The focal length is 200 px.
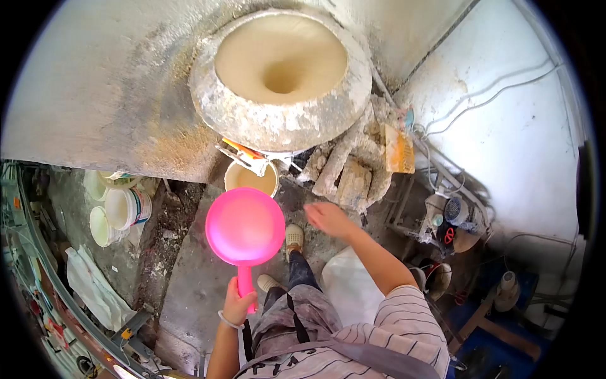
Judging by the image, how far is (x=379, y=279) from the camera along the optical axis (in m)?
0.370

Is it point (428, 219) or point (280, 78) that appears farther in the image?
point (428, 219)

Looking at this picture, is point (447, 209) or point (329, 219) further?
point (447, 209)

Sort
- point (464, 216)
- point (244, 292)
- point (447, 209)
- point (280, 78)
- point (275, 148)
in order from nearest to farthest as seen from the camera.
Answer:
point (244, 292) < point (275, 148) < point (280, 78) < point (464, 216) < point (447, 209)

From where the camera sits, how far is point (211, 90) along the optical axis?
15.67 inches

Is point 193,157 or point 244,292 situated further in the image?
point 193,157

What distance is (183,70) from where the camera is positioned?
43.7 centimetres

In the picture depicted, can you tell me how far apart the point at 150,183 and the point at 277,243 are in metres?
1.104

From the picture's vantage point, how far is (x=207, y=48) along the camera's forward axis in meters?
0.416

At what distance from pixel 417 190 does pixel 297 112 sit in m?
1.050

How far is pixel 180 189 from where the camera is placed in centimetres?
118.0

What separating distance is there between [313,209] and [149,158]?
0.553m

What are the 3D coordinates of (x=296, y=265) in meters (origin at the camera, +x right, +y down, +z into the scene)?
(0.002, 0.380, 0.944)

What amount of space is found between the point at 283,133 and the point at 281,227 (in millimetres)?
217

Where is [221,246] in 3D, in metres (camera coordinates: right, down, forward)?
(-0.181, 0.134, 0.434)

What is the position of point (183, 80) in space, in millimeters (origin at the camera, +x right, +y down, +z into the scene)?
(-357, -351, 470)

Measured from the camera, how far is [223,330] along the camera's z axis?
1.034 ft

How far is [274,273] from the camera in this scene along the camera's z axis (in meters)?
1.181

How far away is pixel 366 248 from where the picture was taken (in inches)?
15.10

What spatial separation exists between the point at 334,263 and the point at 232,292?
881mm

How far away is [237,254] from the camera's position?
44.2 centimetres

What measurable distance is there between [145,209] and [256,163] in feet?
2.764

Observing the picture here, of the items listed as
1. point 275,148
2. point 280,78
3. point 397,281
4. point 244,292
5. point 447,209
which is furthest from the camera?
point 447,209
